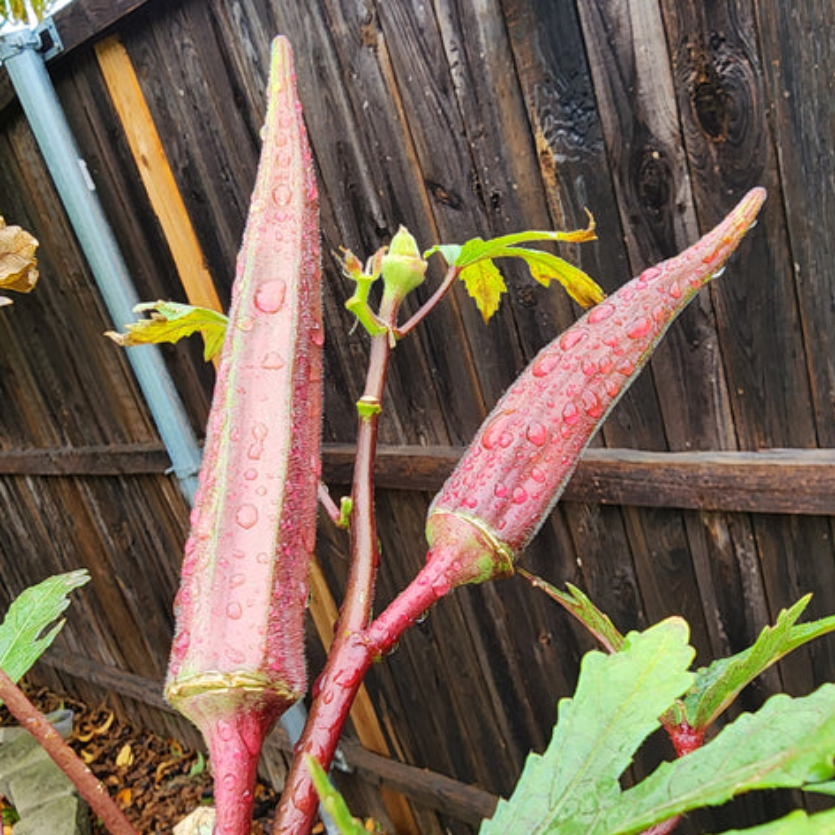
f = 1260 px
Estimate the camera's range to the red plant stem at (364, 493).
29.1 centimeters.
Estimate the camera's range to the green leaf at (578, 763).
24.9 centimeters.
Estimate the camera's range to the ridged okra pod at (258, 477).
28.7 centimeters.
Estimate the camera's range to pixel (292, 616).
27.7 centimeters.
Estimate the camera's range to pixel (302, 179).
31.7 centimeters.
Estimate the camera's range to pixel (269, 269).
31.4 centimeters.
